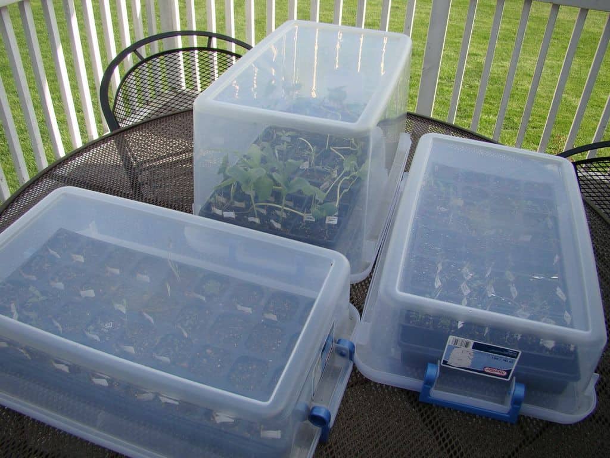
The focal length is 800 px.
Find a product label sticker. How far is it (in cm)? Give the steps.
Pixel: (480, 358)
Endpoints: (445, 351), (516, 365)
Span in pixels = sqrt((516 - 445)^2 + (365 - 351)^2) = 72 px
Physical span: about 12.3 cm
Depth = focal length * physical span / span in pixels = 800 * 12.3 / 72 = 136.7 cm
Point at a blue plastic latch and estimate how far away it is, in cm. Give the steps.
Pixel: (468, 408)
Endpoints: (422, 387), (519, 409)
Span in pixels = sqrt((519 - 422)^2 + (409 - 387)^2) = 99 px
Physical span: about 16.9 cm
Depth = focal length * physical span / span in pixels = 800 * 16.9 / 99 = 136.6 cm
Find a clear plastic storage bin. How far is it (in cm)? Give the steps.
Pixel: (307, 138)
Endpoints: (263, 229), (360, 30)
Span in pixels = sqrt((360 - 263)^2 + (229 - 30)^2) = 221 px
Physical span: about 45.4 cm
Depth = focal length * physical span / span in pixels = 800 * 45.4 / 221 = 164.3 cm
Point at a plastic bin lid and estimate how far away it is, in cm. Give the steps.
Pixel: (484, 258)
Endpoints: (357, 329), (581, 207)
Span in pixels = sqrt((581 - 357)^2 + (329 - 207)^2) = 255 px
Physical span: about 47.6 cm
Depth = focal length * physical span / span in pixels = 800 * 47.6 / 255 = 149.3 cm
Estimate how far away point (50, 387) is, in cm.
133.7
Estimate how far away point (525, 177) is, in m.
1.693
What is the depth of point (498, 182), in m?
1.685
